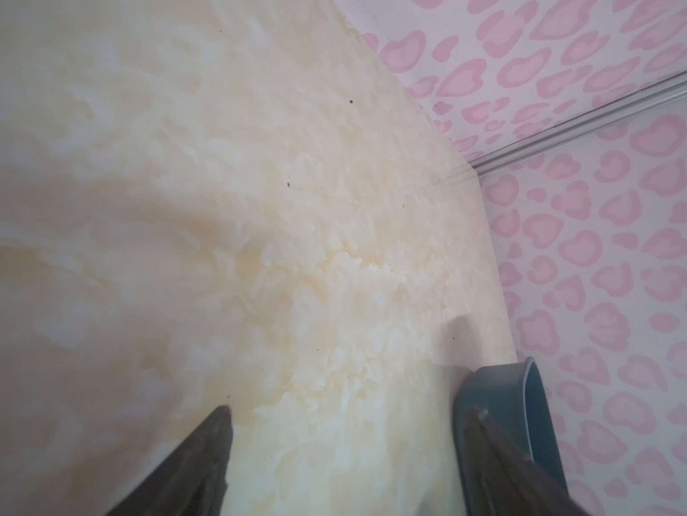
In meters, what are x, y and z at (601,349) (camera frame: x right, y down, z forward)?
(0.515, 0.171, 0.570)

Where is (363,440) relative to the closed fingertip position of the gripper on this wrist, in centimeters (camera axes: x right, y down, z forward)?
(1.3, 5.5, 8.4)

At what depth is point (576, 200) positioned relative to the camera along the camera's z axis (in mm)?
603

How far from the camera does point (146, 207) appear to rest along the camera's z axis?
0.109 meters

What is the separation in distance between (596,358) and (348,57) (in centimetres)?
69.1

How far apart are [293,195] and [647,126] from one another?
2.423 ft

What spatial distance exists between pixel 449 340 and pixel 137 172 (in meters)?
0.313

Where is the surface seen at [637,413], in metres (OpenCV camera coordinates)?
(0.551, 0.271, 0.535)

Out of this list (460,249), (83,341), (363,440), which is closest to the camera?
(83,341)

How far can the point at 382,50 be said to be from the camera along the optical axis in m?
0.369

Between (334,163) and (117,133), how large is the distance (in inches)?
5.30

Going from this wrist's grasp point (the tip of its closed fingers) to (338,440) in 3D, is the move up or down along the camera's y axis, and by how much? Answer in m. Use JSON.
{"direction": "down", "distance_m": 0.045}

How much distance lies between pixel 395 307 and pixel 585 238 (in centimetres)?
58.2

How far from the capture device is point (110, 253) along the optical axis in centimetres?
9.8

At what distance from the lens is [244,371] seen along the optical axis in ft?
0.415

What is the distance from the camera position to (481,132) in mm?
585

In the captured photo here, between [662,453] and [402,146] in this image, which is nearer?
[402,146]

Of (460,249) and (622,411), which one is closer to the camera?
(460,249)

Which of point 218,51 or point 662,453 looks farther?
point 662,453

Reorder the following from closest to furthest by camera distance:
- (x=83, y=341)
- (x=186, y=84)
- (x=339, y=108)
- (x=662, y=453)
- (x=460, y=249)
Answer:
(x=83, y=341) < (x=186, y=84) < (x=339, y=108) < (x=460, y=249) < (x=662, y=453)

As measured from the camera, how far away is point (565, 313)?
60.7 centimetres

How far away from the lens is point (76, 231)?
0.092 metres

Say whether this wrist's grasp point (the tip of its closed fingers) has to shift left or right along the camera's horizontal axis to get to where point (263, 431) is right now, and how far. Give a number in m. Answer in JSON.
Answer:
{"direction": "left", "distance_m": 0.035}

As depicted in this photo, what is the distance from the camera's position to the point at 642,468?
529 millimetres

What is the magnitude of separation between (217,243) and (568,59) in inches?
22.57

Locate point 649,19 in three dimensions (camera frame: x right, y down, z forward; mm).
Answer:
(415, -301, 388)

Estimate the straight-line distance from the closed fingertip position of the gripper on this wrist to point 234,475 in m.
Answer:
0.056
